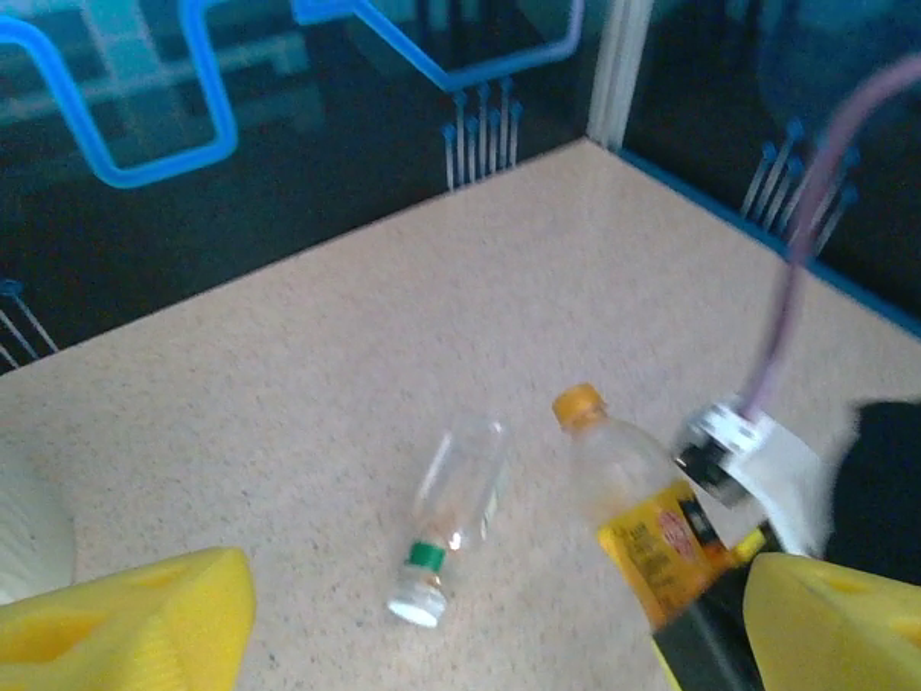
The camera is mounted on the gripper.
[request] Advance the TCP 12 inches along its approach direction: would it remain short of the orange cap at x=578, y=406? Reply YES or NO.
[reply] NO.
[request] State whether the orange cap at x=578, y=406 appears left or right of the gripper.
[reply] The orange cap at x=578, y=406? right.
